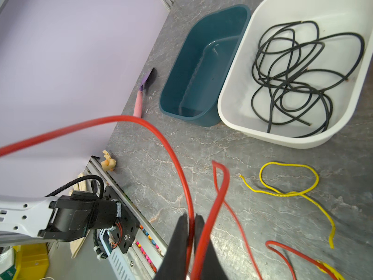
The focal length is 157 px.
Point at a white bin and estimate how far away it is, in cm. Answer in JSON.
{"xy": [232, 72], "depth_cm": 27.1}
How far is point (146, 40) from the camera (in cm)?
69.5
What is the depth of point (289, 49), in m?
0.26
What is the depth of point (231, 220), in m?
0.25
